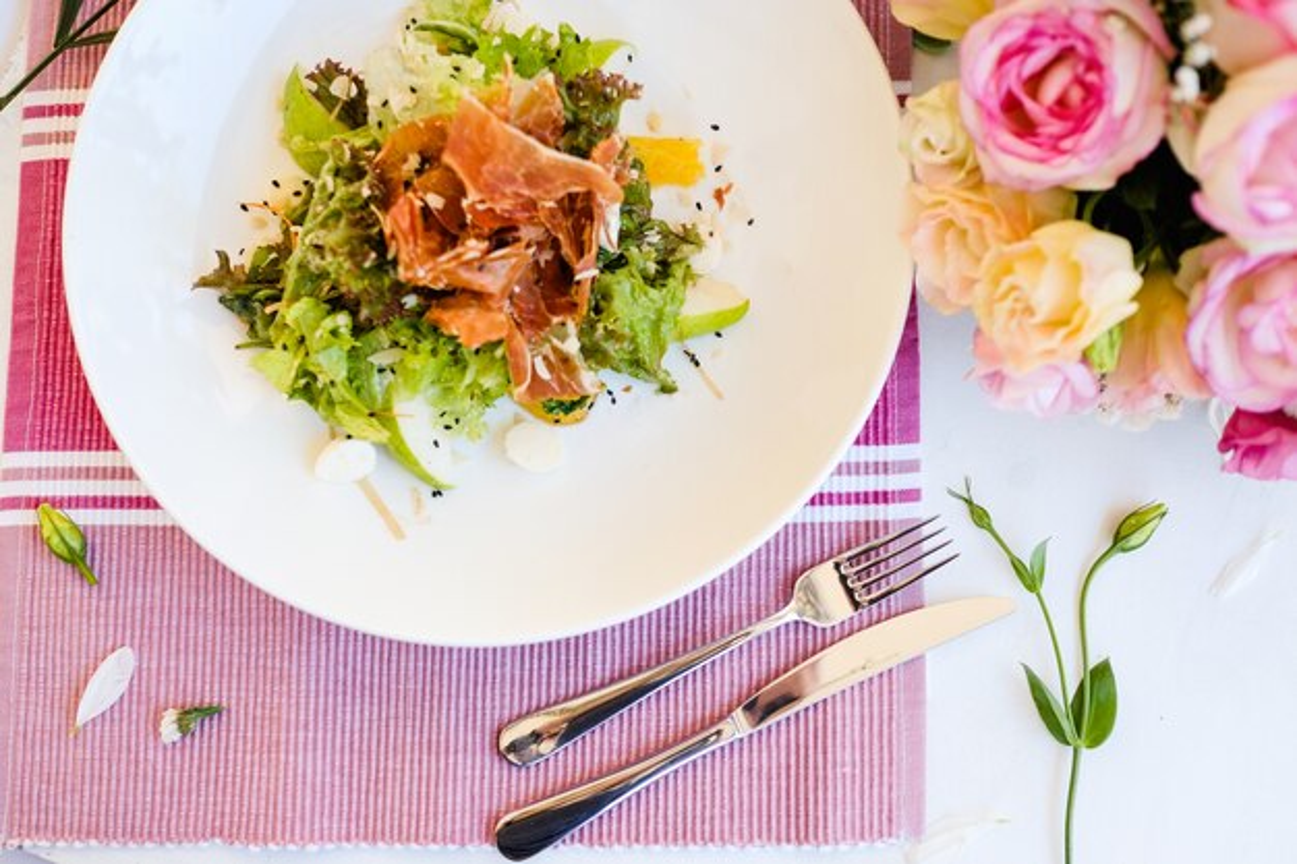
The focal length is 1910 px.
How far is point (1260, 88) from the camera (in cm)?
56.3
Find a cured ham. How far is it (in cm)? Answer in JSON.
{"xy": [504, 231], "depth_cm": 72.0}
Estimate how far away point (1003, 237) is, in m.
0.636
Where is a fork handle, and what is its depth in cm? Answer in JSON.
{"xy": [612, 699], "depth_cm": 76.9}
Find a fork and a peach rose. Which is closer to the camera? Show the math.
Fork: pixel (806, 603), depth ~ 77.0 cm
Peach rose: pixel (970, 233), depth ~ 64.4 cm
Comparison: 64.4 < 77.0
Closer: peach rose
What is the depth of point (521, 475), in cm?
76.4
